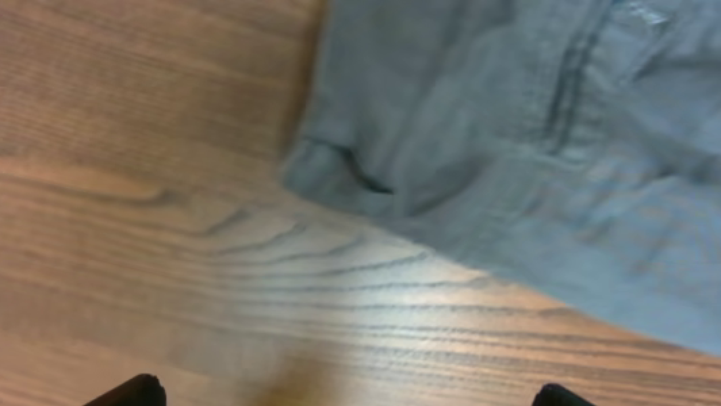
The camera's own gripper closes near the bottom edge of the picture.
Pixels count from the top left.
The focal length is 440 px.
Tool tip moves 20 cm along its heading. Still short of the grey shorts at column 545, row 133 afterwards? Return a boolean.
false
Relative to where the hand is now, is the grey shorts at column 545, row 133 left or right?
right
